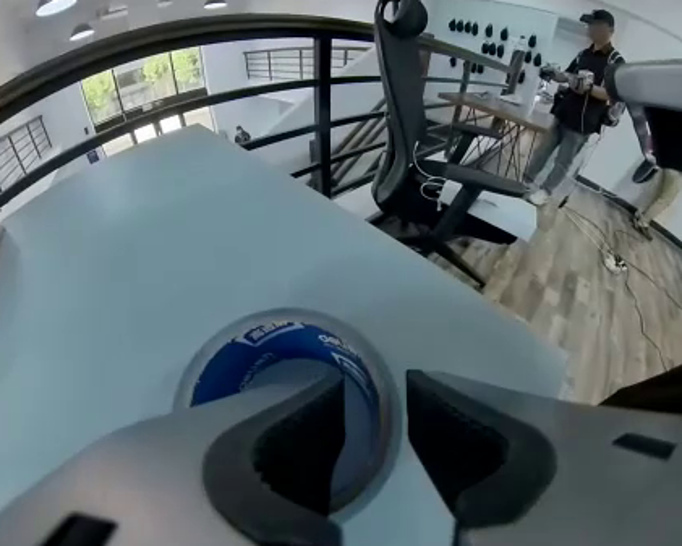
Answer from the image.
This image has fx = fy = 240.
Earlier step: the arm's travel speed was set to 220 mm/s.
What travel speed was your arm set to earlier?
220 mm/s
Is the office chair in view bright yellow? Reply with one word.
No
Estimate depth: the roll @ (277, 344). Reply in plain English.
The scene depth at the roll @ (277, 344) is 0.13 metres.
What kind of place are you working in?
An indoor space, on an upper level with railings
When you look at this photo, can you tell me which of the two, the spot at pixel (596, 204) or the spot at pixel (261, 127), is positioned farther away from the camera that took it? Reply in plain English.
Checking the spot at pixel (596, 204) against the spot at pixel (261, 127), the farther from the camera turns out to be the spot at pixel (261, 127).
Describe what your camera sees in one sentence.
My gripper's two dark-tipped fingers are over a roll of tape with a blue printed inner core on a pale table, with an office chair, black railings and a person in a cap beyond it.
Check: the spot at pixel (532, 169) nearer than 1 metre to camera? Reply YES or NO.
NO.
